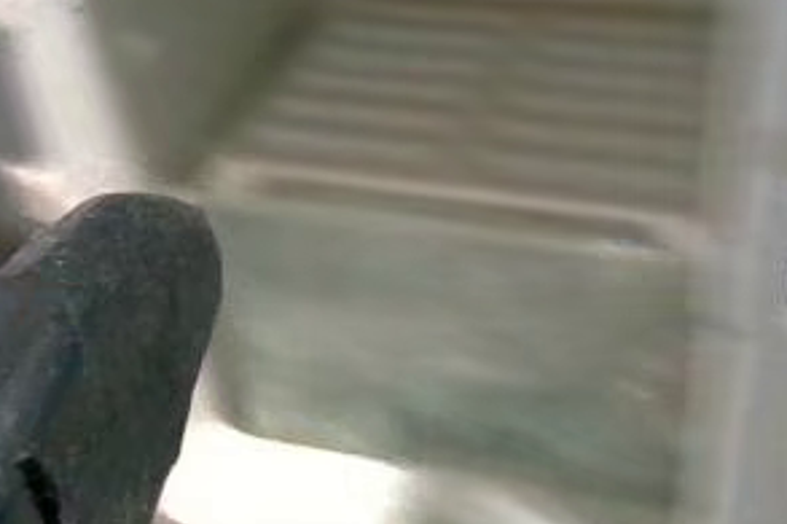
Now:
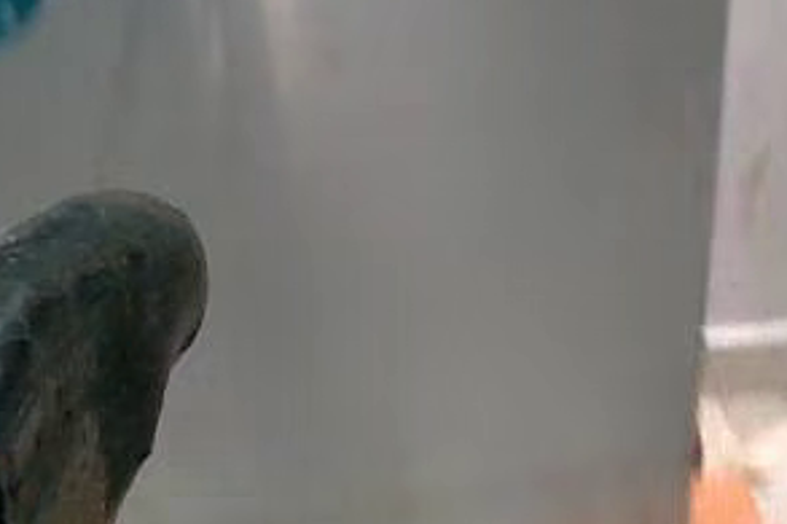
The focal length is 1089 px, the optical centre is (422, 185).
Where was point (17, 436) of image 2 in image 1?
on the gripper
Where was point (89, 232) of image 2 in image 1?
on the gripper
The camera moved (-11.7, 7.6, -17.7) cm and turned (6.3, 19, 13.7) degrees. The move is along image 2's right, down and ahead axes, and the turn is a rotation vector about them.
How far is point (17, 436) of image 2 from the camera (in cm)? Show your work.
Same point in image 1: it moves with the camera, so can't triangulate
Estimated depth ~ 6.7 cm
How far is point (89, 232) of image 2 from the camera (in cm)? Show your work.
Same point in image 1: it moves with the camera, so can't triangulate
Estimated depth ~ 8.7 cm
